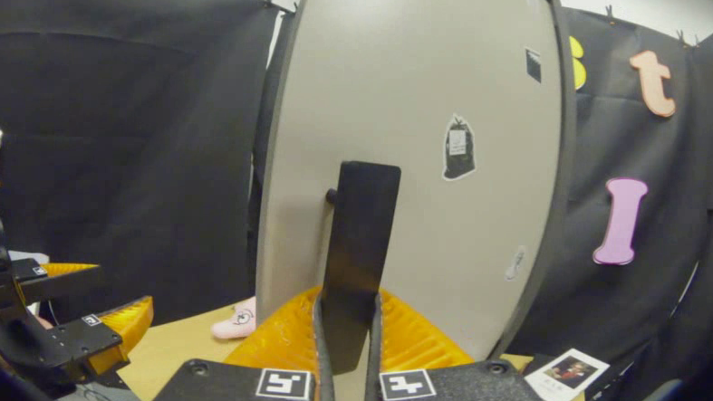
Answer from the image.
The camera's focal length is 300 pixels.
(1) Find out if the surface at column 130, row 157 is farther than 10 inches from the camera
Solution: yes
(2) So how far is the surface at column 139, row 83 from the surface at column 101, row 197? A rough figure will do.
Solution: 32 centimetres
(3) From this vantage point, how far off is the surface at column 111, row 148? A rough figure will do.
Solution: 49 centimetres
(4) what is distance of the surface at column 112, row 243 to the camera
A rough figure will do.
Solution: 52 centimetres
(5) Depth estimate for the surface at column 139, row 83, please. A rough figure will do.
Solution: 51 centimetres
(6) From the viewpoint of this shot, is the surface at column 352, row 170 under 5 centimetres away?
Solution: no
